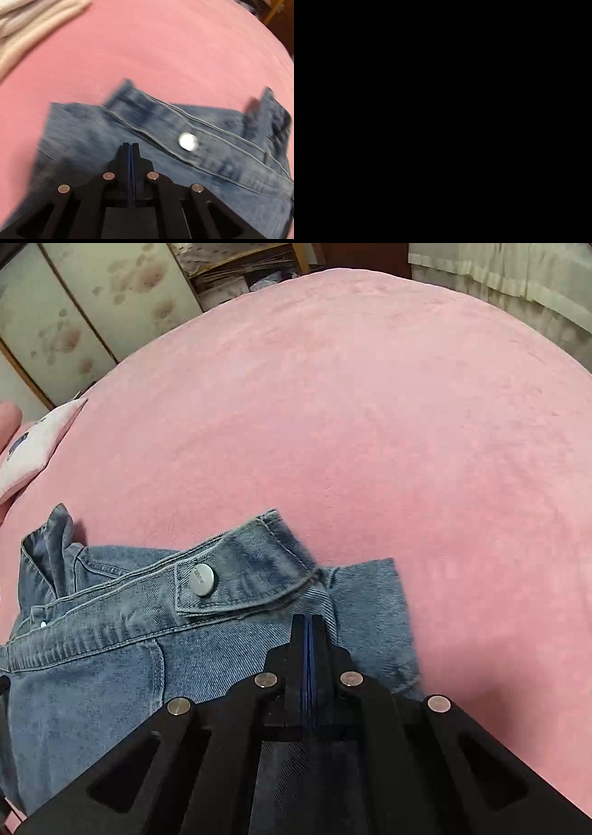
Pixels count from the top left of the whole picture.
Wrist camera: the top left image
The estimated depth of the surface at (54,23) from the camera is 18.2 centimeters.
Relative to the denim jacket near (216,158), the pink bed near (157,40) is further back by 9.6 centimeters.
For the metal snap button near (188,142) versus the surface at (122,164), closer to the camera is the surface at (122,164).
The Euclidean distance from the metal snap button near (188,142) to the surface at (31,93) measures 20.5 centimeters.
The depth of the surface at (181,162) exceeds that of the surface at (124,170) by 5.5 centimeters.
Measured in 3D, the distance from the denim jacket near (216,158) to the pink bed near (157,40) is 22.0 centimeters.
